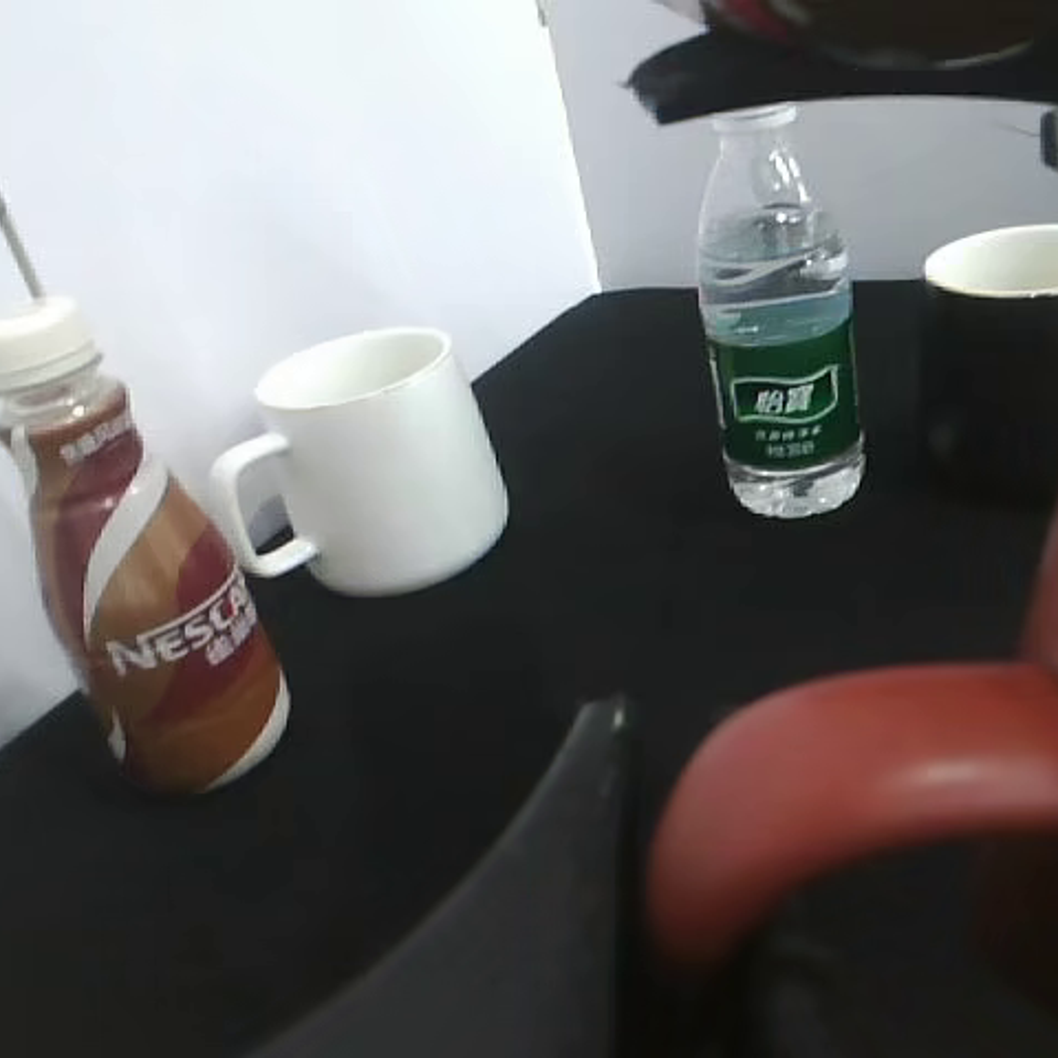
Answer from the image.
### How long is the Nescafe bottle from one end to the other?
roughly 16 centimetres

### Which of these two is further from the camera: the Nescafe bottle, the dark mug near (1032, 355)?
the dark mug

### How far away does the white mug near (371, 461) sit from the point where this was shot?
roughly 44 centimetres

